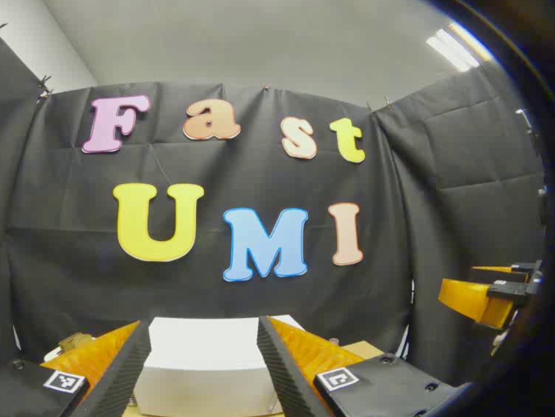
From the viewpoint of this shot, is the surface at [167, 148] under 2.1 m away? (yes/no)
Yes

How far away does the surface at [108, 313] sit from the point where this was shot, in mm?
Its depth is about 597 mm.

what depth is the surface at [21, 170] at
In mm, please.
The surface at [21, 170] sits about 500 mm away.

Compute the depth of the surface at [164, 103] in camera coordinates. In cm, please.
About 92 cm from the camera.

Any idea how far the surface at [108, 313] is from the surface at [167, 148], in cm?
I'd say 79 cm.

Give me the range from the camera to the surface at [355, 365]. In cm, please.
It's about 8 cm away.

